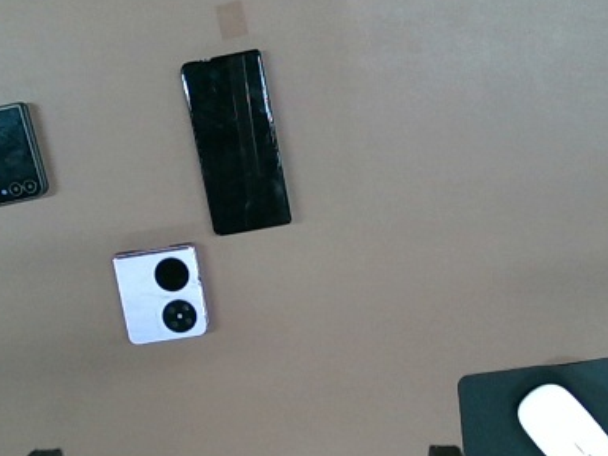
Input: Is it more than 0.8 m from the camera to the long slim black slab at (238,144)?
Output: No.
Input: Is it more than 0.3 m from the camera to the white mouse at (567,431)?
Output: Yes.
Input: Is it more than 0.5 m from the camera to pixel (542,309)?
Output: Yes.
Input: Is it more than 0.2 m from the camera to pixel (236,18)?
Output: Yes.
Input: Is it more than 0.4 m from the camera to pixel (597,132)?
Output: Yes.
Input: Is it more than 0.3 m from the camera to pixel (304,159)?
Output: Yes.
